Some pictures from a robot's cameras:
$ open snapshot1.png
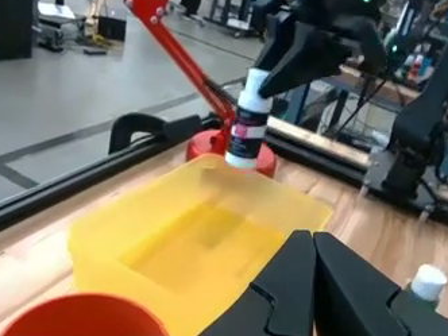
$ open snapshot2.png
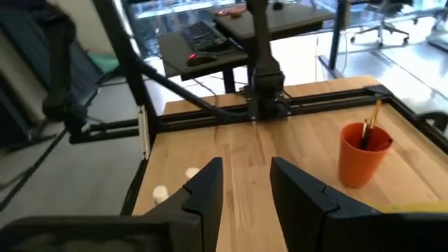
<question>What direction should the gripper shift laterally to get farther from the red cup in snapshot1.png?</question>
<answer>right</answer>
